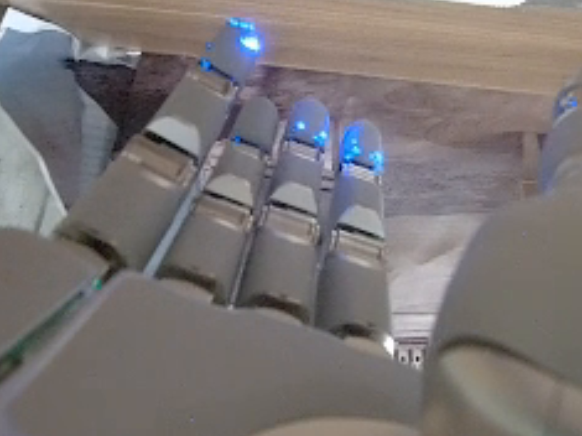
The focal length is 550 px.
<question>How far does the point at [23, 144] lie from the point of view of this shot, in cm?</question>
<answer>58.8 cm.</answer>
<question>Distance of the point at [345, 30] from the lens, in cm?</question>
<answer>40.1 cm.</answer>
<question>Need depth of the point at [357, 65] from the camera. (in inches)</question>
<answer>19.7 in.</answer>
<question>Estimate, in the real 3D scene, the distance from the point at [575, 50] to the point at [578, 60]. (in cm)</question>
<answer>1.9 cm.</answer>
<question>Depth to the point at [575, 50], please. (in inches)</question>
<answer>14.0 in.</answer>
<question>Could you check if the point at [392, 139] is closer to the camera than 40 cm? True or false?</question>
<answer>False.</answer>
